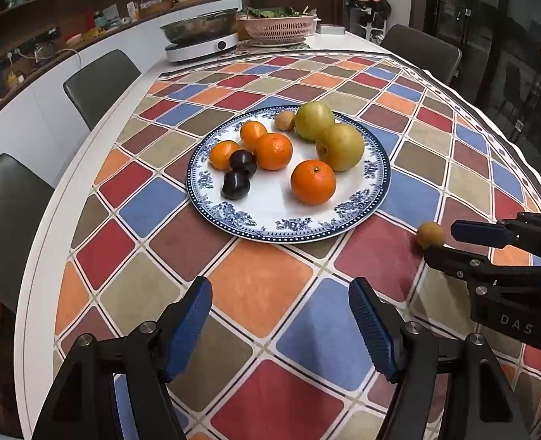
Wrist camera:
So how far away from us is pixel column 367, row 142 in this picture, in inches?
9.9
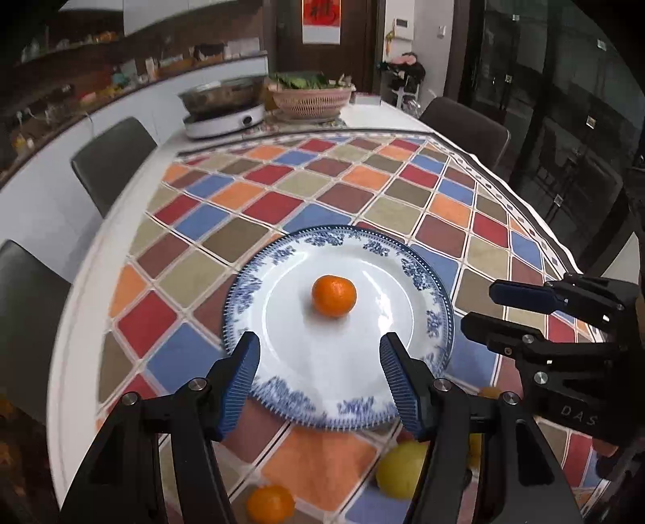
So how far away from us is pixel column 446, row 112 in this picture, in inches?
24.4
